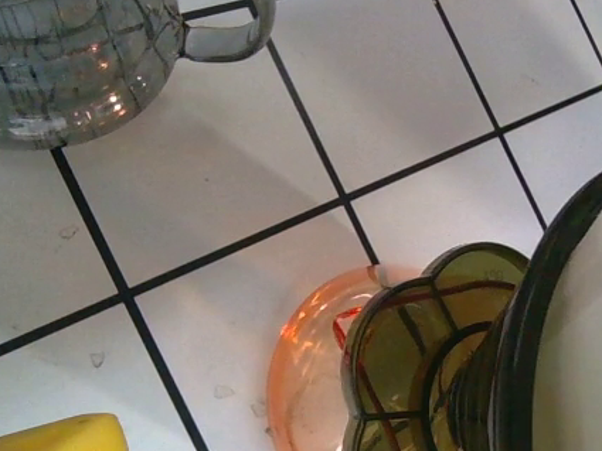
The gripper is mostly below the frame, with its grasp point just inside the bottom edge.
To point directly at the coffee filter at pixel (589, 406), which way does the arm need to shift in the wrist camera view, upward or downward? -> up
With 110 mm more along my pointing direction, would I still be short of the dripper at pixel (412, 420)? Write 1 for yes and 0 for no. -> 0
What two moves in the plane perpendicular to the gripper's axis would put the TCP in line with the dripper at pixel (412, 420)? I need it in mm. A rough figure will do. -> 7 mm right / 41 mm down
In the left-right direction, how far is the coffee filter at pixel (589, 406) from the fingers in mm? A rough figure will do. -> 29 mm right
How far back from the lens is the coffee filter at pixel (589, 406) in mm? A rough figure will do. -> 82 mm
